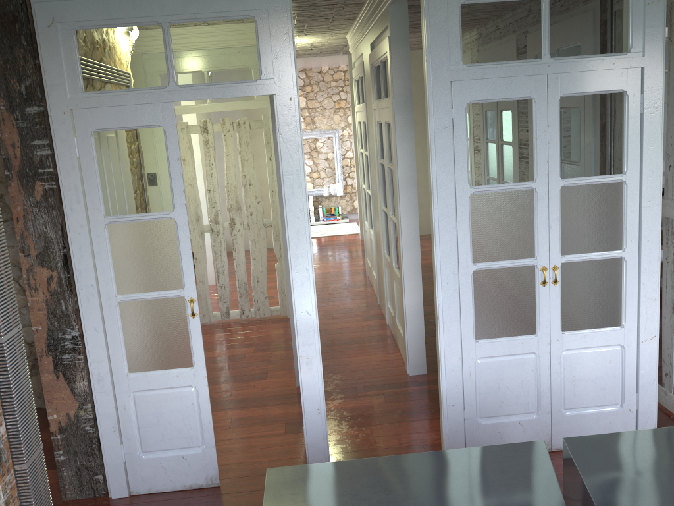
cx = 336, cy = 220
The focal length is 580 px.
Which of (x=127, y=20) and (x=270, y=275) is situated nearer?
(x=127, y=20)

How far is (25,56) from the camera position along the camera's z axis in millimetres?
2917

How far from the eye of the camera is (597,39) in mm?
3071

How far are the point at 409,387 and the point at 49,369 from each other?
2473mm

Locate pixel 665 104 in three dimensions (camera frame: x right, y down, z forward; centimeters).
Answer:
(348, -122, 616)

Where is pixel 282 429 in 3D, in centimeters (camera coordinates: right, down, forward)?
(-37, 141, 393)

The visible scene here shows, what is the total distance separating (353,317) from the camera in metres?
6.02

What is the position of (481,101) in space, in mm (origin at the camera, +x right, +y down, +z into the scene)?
(765, -627, 3085)

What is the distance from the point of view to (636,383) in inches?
135

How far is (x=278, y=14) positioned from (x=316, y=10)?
2.40 m

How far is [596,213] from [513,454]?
151cm

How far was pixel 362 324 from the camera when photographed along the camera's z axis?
579 cm

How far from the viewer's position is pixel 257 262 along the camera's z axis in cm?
607

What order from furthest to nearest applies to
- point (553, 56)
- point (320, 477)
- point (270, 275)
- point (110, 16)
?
point (270, 275)
point (553, 56)
point (110, 16)
point (320, 477)

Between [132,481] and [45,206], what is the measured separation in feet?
5.32

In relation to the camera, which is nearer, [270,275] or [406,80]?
[406,80]

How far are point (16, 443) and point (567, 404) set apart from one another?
289cm

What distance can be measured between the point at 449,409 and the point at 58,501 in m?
2.30

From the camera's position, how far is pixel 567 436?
344 cm

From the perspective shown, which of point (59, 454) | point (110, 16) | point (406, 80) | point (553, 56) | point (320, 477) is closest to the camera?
point (320, 477)

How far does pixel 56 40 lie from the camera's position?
2.89m

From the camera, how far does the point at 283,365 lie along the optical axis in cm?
497

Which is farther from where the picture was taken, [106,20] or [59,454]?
[59,454]
